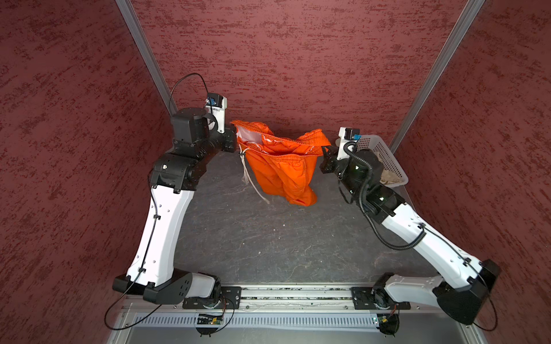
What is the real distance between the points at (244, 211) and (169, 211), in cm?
60.3
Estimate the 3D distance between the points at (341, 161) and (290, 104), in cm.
54.7
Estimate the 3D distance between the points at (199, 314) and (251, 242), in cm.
30.2
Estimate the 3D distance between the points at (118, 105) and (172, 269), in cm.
62.2
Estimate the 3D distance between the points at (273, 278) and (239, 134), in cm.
55.7
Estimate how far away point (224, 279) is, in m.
0.796
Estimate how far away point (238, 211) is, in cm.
98.9
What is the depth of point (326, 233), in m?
0.918
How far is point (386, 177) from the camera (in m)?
1.066
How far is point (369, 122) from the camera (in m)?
1.119
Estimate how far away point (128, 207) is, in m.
0.757
